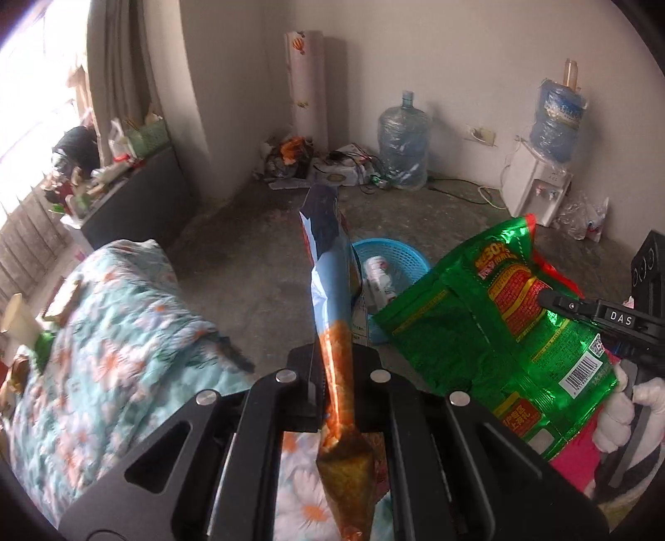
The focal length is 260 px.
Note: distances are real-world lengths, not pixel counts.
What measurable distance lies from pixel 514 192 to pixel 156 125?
5.859 ft

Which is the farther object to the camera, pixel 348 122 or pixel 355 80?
pixel 348 122

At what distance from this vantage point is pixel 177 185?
1008 millimetres

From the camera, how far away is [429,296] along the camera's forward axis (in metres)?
0.191

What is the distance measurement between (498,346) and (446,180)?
1.366m

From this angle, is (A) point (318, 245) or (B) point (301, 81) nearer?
(A) point (318, 245)

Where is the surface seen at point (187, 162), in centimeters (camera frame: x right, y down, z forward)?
(-75.4, -52.8, 108.1)

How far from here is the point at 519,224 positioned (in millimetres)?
172

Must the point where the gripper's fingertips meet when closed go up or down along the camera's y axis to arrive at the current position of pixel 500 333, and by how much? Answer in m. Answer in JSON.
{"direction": "down", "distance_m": 0.021}

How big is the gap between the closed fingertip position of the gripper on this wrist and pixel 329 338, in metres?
0.054

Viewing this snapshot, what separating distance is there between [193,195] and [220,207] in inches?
7.20

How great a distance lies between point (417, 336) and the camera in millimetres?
187

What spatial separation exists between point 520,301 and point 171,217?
4.212 feet

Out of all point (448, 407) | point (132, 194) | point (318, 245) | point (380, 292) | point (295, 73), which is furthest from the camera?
point (295, 73)

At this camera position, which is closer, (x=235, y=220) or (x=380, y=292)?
(x=380, y=292)

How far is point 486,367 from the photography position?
6.57 inches

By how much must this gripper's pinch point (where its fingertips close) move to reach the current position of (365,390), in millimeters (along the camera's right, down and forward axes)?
(10, 6, -55)

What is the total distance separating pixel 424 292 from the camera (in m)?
0.194

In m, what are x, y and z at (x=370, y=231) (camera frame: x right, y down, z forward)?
(0.146, -0.138, 1.036)

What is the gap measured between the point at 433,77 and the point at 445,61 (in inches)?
4.59

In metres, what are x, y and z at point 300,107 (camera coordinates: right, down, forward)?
(-0.172, -0.797, 1.107)

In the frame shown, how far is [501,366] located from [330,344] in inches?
6.84

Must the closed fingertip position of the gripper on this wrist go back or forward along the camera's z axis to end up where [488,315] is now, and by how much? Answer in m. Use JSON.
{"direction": "forward", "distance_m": 0.046}

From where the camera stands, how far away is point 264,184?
4.306ft

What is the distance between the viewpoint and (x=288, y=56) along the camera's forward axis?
3.016ft

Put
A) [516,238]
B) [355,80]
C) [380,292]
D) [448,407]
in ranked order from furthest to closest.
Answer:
[355,80] → [380,292] → [516,238] → [448,407]

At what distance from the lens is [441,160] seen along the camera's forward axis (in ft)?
4.237
